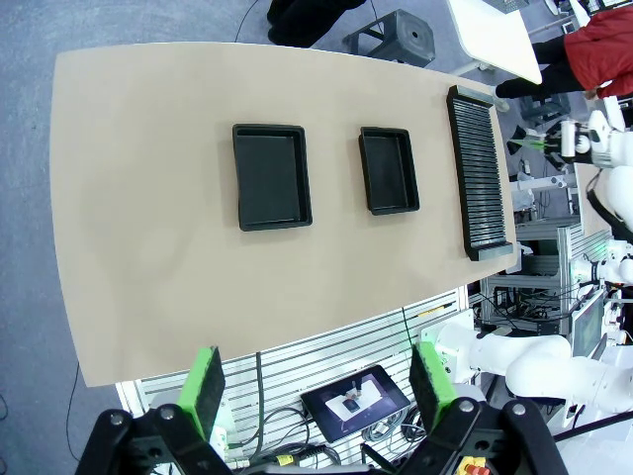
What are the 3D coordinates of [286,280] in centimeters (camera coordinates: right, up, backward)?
(-5.7, -7.2, -66.7)

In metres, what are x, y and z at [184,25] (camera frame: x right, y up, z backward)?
(-0.613, 1.008, -1.363)

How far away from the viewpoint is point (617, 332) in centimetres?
189.1

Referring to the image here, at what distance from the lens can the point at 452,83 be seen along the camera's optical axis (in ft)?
2.989

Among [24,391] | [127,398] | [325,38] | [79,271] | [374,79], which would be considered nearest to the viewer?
[79,271]

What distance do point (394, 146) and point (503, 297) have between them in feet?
6.059

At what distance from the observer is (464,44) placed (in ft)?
3.186

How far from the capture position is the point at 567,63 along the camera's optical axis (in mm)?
1660

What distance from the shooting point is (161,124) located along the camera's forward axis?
55.8 centimetres

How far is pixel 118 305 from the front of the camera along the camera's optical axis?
0.521 meters

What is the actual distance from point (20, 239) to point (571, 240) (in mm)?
2608

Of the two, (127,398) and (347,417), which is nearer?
(127,398)

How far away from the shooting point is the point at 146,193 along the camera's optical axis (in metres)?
0.548

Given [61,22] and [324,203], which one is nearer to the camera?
[324,203]

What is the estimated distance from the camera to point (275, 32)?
144.1 centimetres

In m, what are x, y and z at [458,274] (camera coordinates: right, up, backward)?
(0.378, -0.086, -0.897)

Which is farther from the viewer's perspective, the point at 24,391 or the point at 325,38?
the point at 325,38

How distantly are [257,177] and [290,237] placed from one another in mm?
129

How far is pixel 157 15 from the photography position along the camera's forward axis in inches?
51.12

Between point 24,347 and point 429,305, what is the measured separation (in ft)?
5.094

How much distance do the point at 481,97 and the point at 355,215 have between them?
562 millimetres

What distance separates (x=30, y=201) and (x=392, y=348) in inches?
56.17

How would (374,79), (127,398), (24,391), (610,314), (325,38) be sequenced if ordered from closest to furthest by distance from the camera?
(127,398), (374,79), (24,391), (325,38), (610,314)
